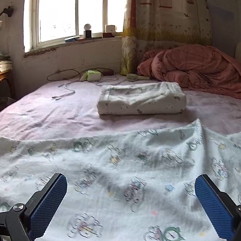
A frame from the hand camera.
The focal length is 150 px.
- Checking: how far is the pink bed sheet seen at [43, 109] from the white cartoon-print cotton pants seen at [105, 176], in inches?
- 19.7 in
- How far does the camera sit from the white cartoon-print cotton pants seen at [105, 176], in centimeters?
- It's 26.4 cm away.
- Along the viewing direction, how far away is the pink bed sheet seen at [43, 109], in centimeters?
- Maybe 62.1 cm.
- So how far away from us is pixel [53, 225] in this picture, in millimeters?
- It's 165 mm away.
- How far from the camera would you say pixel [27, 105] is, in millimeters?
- That's 689 mm.
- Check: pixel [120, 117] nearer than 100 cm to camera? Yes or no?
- yes
